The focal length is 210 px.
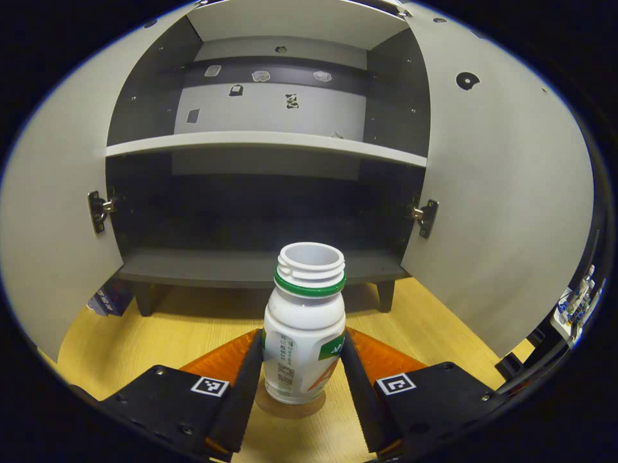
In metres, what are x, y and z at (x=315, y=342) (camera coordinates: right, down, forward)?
(0.004, 0.070, 0.099)

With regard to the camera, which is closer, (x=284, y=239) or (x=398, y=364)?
(x=398, y=364)

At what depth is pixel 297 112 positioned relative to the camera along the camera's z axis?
0.43 metres

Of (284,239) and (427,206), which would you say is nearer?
(427,206)

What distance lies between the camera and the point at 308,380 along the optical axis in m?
0.11

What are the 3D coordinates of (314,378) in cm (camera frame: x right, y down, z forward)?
(0.5, 12.0, 11.2)

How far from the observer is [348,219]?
0.51 meters

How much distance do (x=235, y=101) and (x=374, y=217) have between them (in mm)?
460

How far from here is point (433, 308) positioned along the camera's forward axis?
0.38m

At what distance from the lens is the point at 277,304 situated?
104mm

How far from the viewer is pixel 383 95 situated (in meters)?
0.36

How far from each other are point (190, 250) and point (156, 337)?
190 millimetres

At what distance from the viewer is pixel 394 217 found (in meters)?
0.35

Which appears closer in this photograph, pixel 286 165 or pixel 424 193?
pixel 424 193

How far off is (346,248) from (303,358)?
0.908ft

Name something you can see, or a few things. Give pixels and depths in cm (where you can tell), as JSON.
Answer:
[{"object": "cabinet", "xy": [267, 265], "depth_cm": 29.3}, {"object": "round coaster", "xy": [287, 409]}, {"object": "wooden floor", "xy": [181, 328], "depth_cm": 26.5}, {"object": "bottle", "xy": [303, 334], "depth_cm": 9.8}]

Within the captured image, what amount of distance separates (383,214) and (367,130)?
26.6 cm

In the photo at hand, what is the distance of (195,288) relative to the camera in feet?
1.21
